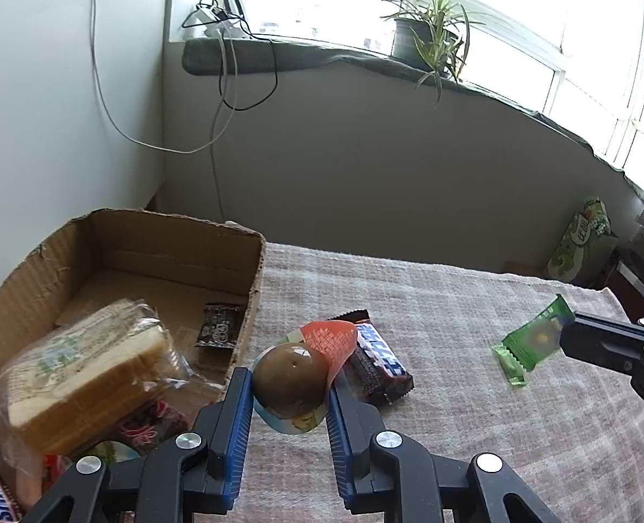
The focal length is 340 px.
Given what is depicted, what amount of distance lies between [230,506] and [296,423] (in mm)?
47

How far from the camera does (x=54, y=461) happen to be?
0.10 meters

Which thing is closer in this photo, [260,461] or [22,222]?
[260,461]

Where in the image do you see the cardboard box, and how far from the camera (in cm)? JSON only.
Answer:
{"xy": [164, 251], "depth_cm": 25.3}

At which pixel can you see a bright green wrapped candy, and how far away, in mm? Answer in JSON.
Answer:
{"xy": [531, 343], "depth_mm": 138}

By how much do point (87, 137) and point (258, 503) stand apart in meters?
0.43

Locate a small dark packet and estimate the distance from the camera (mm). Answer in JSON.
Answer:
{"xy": [219, 327], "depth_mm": 222}

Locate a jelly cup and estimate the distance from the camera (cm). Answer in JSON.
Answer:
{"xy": [292, 384], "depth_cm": 10.4}

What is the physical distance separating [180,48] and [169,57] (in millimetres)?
29

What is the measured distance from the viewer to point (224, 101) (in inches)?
23.04

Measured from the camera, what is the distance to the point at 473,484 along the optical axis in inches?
2.38

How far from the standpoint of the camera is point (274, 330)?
0.25 metres

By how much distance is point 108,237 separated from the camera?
24.6 cm

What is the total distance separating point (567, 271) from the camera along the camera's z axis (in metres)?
0.82

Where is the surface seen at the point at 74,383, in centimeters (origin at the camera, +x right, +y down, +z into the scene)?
(-11.7, 5.6, 11.9)

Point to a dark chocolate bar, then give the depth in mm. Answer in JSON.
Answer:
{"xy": [379, 362], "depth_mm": 220}

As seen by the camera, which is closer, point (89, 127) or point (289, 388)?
point (289, 388)

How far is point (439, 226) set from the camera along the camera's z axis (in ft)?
2.62

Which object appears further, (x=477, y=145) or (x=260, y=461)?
(x=477, y=145)

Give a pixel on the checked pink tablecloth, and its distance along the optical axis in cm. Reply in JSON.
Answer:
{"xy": [468, 401], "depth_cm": 23.0}

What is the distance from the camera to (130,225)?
0.24m

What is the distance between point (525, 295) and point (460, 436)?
0.771 feet

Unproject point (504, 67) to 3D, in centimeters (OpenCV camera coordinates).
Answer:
(89.9, -95.1, 124.1)
